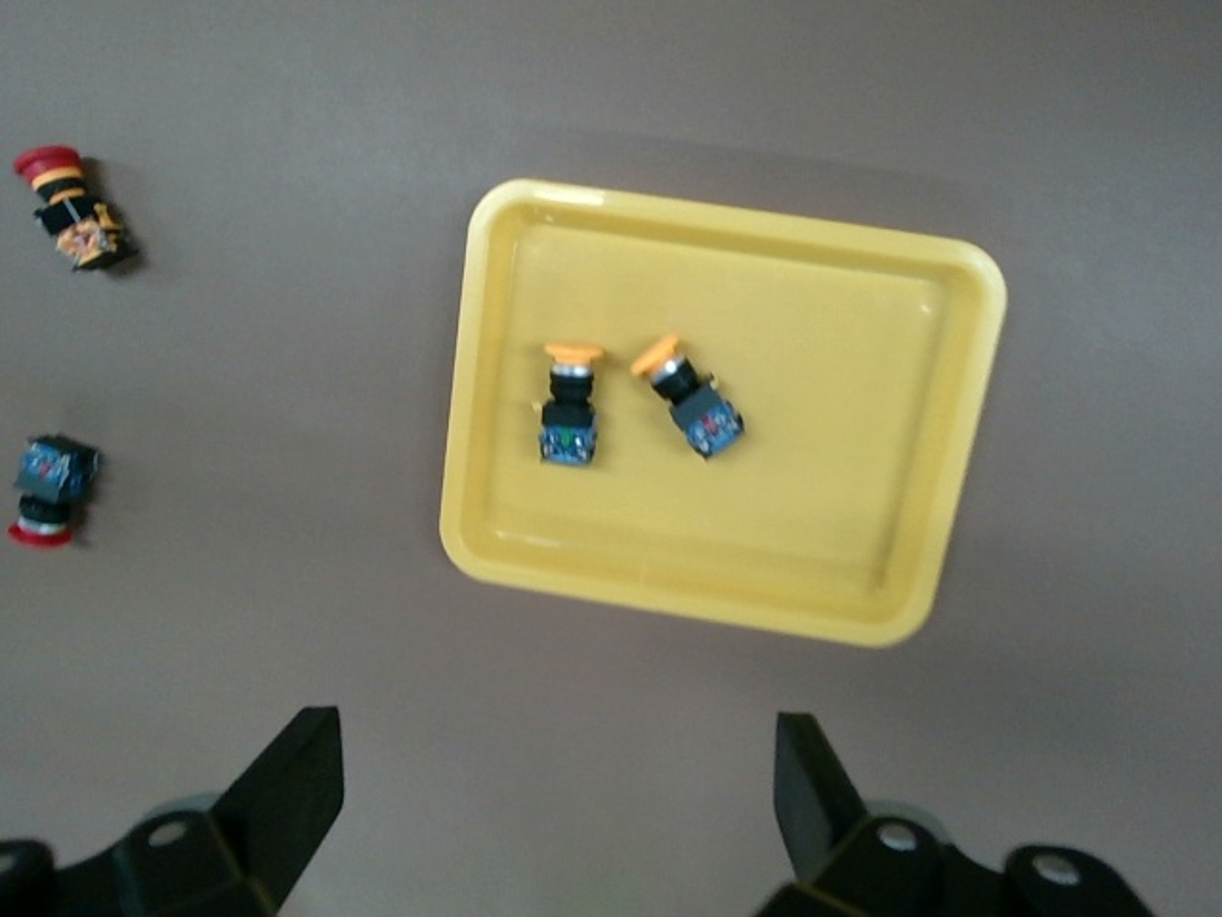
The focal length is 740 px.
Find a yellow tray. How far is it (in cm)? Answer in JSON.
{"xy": [846, 335], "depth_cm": 48.1}
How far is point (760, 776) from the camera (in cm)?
54.8
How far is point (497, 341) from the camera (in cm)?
49.7
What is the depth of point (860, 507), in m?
0.503
